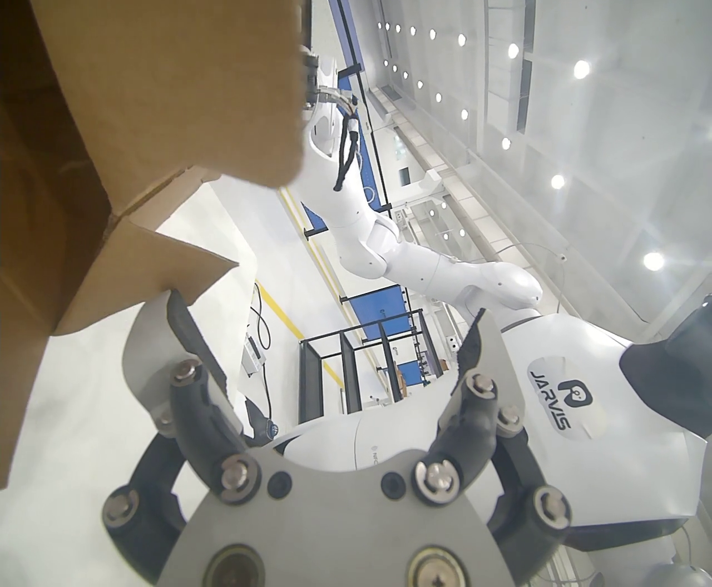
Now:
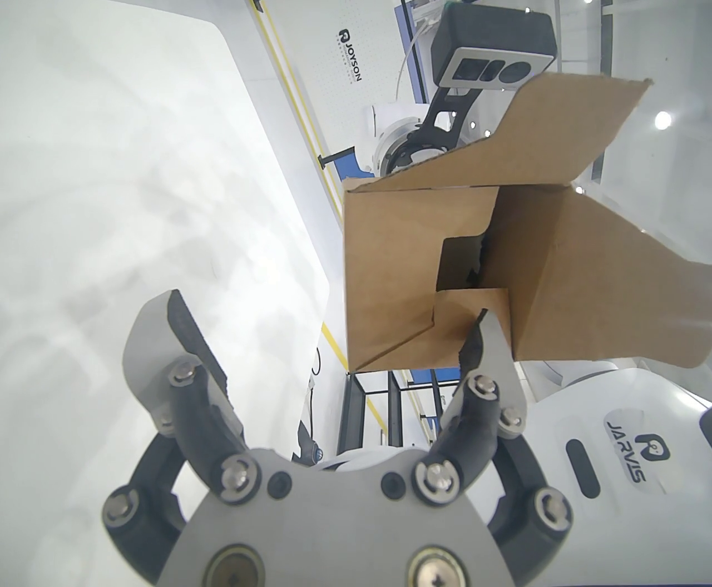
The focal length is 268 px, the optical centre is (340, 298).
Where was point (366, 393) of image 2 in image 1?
[321, 358]
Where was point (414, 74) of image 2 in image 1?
[337, 14]
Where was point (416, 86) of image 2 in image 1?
[341, 28]
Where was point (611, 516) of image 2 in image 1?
[540, 464]
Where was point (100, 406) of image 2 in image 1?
out of view
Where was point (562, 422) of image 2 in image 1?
hidden
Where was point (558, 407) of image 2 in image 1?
hidden
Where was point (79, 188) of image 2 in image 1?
out of view
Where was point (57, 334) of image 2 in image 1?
out of view
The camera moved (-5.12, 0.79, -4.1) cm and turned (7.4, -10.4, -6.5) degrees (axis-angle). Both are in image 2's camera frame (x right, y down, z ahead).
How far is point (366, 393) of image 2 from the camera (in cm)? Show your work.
In image 1: (321, 358)
Lens distortion: small
With the camera's turn undone = (321, 358) rotated by (-7.4, 10.4, 6.5) degrees = (361, 396)
Shift in x = 361 − 366 = -5 px, too small to triangulate
Depth ≈ 249.6 cm
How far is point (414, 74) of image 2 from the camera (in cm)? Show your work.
In image 1: (337, 14)
Lens distortion: too large to triangulate
Depth ≈ 224.9 cm
